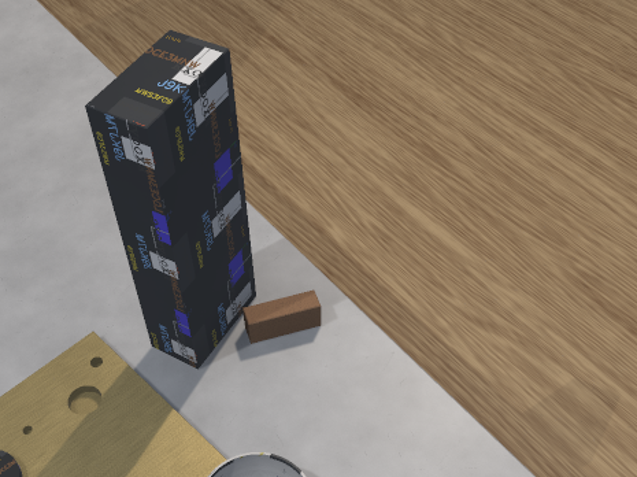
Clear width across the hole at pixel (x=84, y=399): 0.03 m
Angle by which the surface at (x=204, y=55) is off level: 0°
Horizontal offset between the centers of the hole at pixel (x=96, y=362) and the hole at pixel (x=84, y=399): 0.04 m
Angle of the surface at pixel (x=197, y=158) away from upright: 0°
